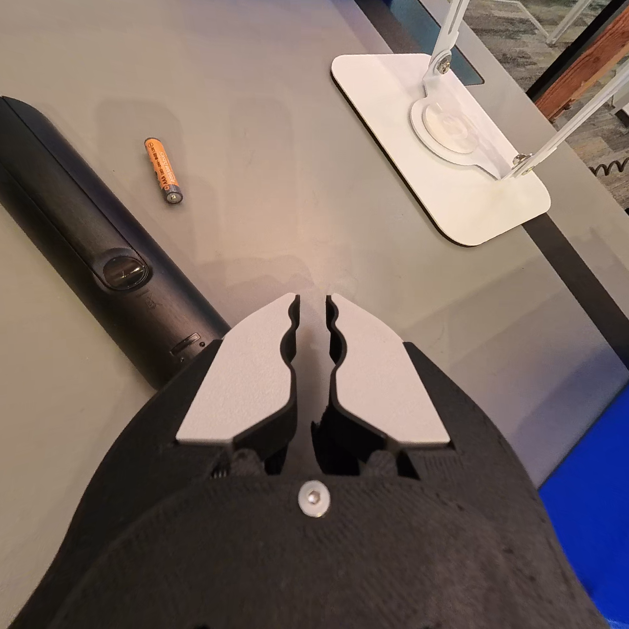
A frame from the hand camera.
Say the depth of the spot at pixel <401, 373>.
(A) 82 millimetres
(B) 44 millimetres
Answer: (A)
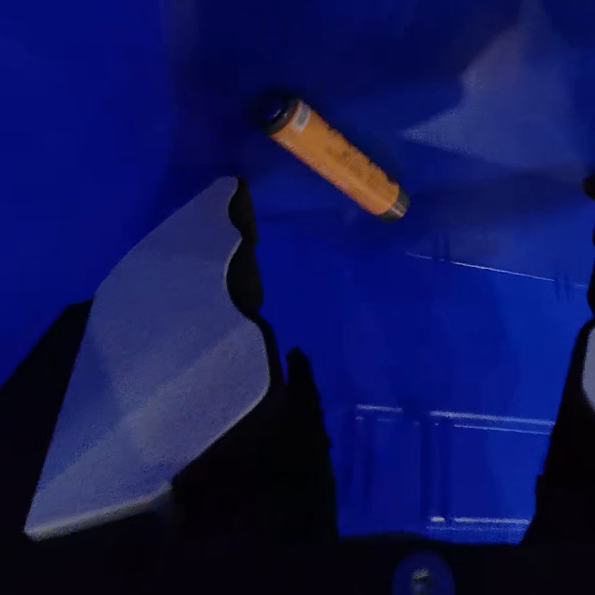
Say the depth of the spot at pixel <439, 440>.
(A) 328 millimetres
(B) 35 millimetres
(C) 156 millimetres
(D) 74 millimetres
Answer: (C)
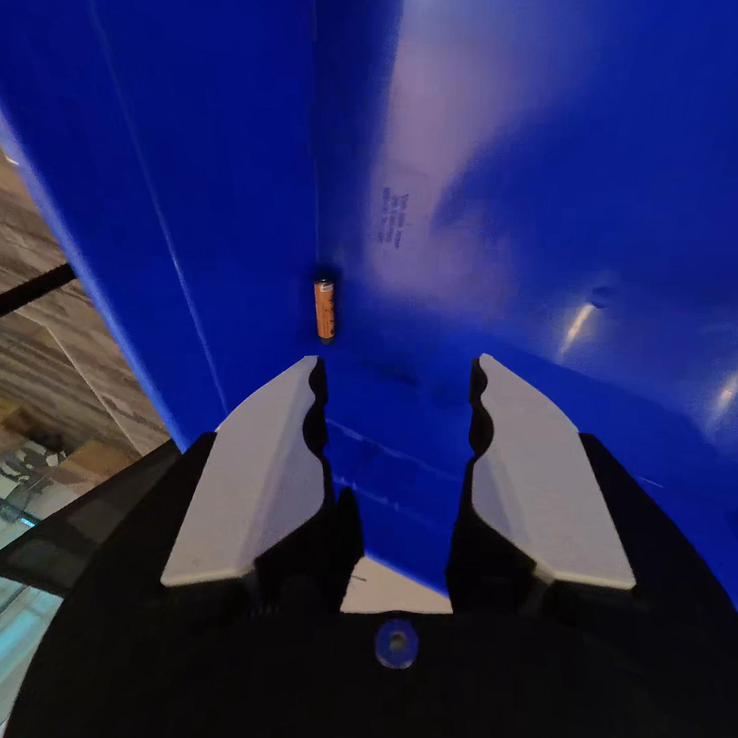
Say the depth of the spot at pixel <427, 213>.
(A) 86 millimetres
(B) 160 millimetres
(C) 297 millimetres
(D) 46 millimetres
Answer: (B)
